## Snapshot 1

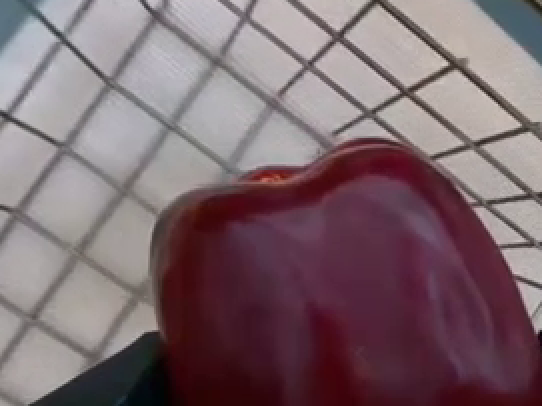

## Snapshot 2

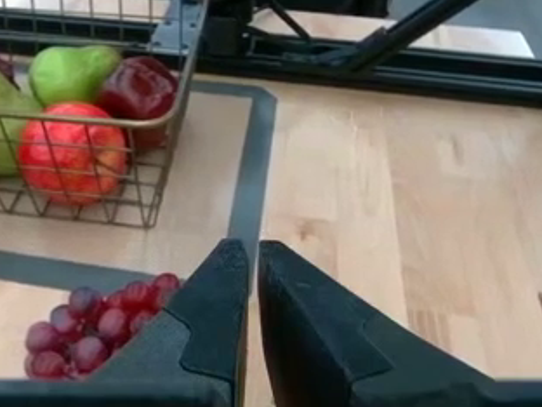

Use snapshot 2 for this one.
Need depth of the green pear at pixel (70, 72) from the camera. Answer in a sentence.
In camera coordinates, the green pear at pixel (70, 72) has a depth of 0.466 m.
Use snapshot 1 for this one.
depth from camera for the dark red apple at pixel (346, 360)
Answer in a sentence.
The distance between the lens and the dark red apple at pixel (346, 360) is 0.081 m.
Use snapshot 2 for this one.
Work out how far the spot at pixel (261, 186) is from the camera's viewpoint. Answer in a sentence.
The range from the camera to the spot at pixel (261, 186) is 0.482 m.
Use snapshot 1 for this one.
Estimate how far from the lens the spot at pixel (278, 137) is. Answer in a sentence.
The depth of the spot at pixel (278, 137) is 0.240 m.
